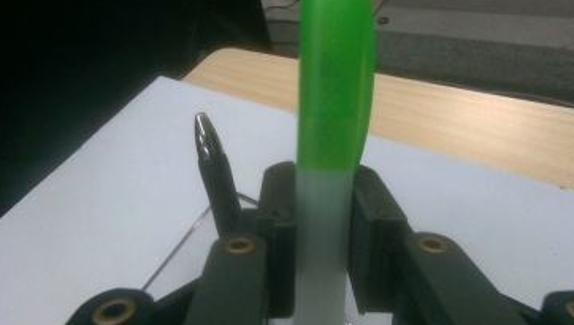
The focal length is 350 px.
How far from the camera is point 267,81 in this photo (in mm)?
391

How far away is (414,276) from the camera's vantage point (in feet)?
0.210

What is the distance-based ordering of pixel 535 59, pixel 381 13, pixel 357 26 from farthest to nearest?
1. pixel 381 13
2. pixel 535 59
3. pixel 357 26

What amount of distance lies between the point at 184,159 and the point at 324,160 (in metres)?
0.252

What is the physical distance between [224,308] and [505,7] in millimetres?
1837

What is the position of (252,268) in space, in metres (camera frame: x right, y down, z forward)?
(-0.006, 0.019, 0.062)

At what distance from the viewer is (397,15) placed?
1.595 m

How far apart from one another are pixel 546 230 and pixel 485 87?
119.6cm

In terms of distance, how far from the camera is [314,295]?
3.41 inches

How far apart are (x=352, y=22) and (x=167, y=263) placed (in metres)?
0.224

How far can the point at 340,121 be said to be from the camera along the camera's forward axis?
7.5 cm

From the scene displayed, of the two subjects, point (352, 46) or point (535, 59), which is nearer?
point (352, 46)

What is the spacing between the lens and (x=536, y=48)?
1275 mm

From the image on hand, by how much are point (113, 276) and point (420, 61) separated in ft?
4.557

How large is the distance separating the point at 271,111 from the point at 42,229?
226 millimetres

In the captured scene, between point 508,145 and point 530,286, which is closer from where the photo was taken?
point 530,286

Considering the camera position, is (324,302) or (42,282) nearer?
(324,302)

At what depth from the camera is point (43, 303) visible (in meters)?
0.246

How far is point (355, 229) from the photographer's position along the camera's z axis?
0.081 m

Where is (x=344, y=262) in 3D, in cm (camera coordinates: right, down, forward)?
(1.5, 2.5, 8.6)

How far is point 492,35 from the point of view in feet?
4.503

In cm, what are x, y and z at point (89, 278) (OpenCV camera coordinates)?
(-14.6, 8.6, 25.2)

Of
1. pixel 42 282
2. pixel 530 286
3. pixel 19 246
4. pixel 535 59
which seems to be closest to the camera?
pixel 530 286
